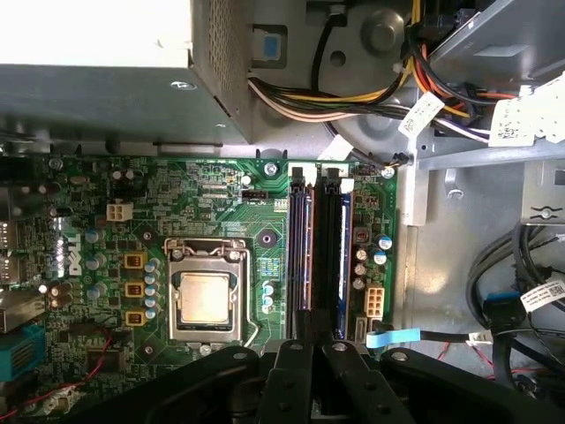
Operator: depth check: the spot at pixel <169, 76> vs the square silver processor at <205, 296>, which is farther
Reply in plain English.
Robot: As for the spot at pixel <169, 76> and the square silver processor at <205, 296>, the farther away is the square silver processor at <205, 296>.
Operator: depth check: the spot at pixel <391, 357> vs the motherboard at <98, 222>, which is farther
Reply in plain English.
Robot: As for the spot at pixel <391, 357> and the motherboard at <98, 222>, the farther away is the motherboard at <98, 222>.
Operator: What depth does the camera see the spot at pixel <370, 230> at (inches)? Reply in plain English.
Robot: Seen from the camera, the spot at pixel <370, 230> lies at a depth of 8.4 in.
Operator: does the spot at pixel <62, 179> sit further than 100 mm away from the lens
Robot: Yes
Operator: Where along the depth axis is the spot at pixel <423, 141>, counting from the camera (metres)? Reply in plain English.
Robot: The spot at pixel <423, 141> lies at roughly 0.220 m from the camera.
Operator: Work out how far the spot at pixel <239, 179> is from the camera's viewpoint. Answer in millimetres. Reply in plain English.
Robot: The spot at pixel <239, 179> lies at roughly 216 mm from the camera.
